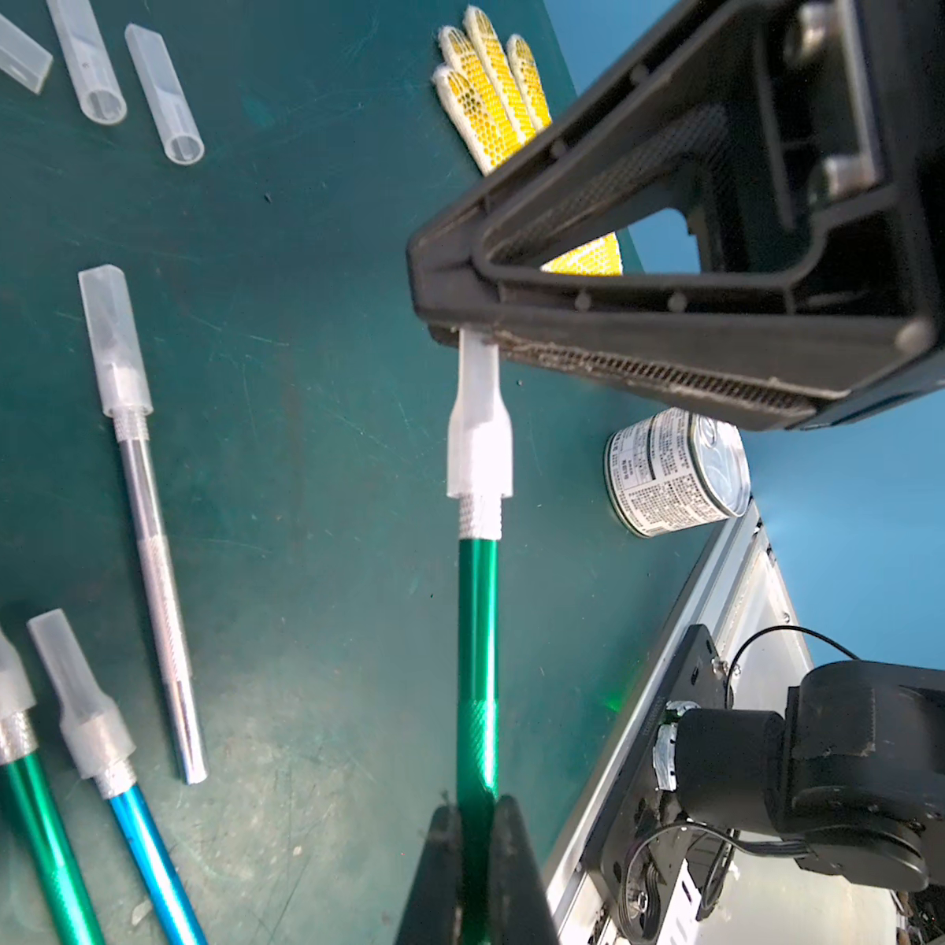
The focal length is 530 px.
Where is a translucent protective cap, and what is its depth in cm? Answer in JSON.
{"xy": [105, 290], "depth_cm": 15.2}
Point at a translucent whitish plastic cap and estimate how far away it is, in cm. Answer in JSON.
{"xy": [146, 44], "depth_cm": 17.4}
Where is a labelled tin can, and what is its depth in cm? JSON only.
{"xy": [677, 464], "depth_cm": 29.6}
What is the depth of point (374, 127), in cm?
24.3
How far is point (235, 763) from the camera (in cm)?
15.9
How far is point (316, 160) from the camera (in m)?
0.217
